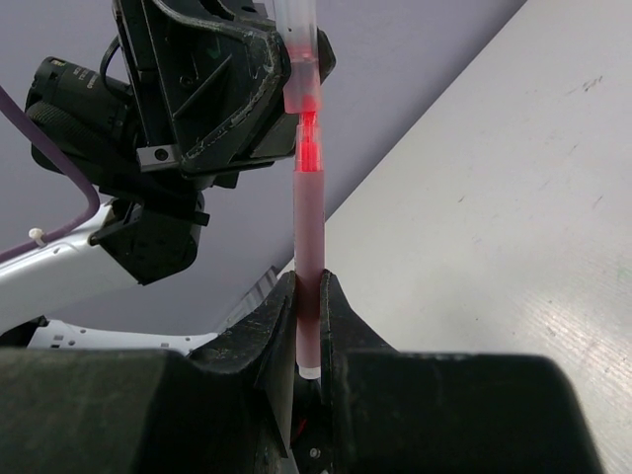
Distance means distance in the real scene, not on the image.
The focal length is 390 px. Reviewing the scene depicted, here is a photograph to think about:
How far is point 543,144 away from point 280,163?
1.337ft

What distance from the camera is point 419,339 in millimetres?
470

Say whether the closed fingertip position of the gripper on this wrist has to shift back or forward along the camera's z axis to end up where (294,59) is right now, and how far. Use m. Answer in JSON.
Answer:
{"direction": "back", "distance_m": 0.029}

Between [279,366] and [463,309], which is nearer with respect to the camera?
[279,366]

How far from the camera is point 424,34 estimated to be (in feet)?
2.223

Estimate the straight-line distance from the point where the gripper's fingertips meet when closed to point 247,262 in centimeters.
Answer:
62.2

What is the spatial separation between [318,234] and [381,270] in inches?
17.64

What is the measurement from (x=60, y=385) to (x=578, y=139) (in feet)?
1.837

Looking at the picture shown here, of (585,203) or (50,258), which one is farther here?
(585,203)

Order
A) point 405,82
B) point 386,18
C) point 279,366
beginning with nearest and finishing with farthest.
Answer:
point 279,366
point 386,18
point 405,82

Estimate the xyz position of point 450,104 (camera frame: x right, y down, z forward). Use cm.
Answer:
(22.2, -22.8, 67.4)

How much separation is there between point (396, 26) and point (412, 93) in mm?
119

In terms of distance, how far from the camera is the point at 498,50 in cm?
66.4

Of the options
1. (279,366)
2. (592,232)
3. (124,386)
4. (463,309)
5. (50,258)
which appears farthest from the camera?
(463,309)

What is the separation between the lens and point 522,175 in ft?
1.619

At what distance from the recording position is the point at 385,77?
68.8 cm

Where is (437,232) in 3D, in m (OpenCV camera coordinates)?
(0.159, -0.003, 0.540)

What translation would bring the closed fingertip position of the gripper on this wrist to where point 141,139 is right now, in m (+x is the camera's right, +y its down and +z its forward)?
(-0.114, -0.081, 0.104)

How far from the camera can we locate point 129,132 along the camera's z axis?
250 mm

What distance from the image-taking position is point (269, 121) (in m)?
0.152

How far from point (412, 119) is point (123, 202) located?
0.583 m

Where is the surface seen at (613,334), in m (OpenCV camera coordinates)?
(0.256, 0.088, 0.339)

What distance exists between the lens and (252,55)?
0.131 metres

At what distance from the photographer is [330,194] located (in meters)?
0.750

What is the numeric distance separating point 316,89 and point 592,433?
1.164 feet

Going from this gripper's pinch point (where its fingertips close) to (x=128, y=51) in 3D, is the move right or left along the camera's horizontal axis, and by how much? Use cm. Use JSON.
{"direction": "left", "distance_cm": 9.1}
